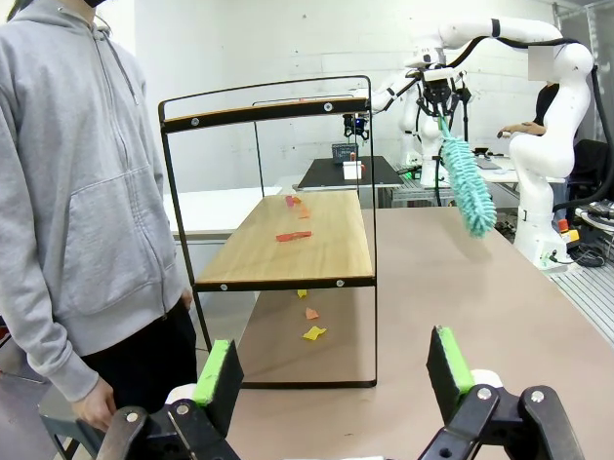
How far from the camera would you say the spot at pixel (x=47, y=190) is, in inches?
13.9
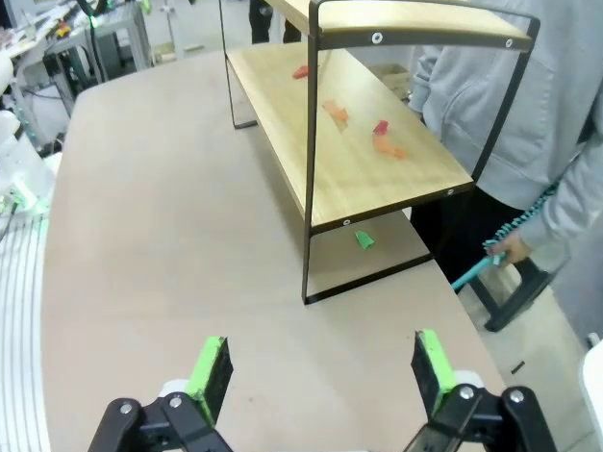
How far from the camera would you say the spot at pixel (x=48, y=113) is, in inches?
72.5
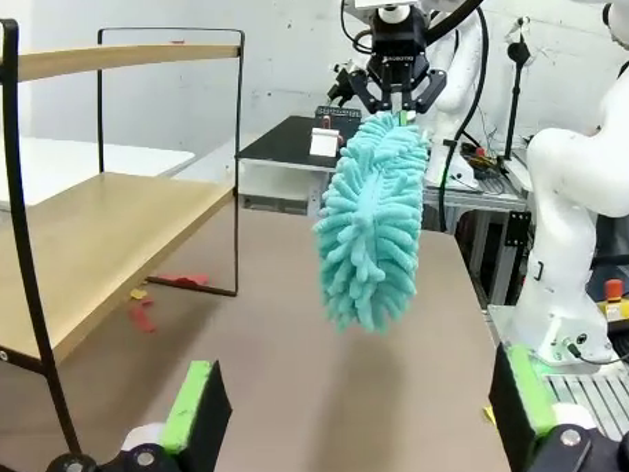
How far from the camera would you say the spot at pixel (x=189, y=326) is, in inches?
23.8
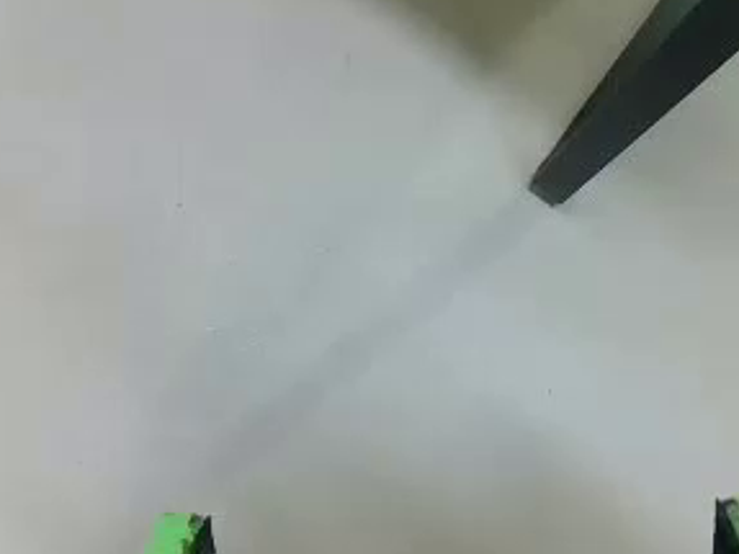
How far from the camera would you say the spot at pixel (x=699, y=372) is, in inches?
10.4
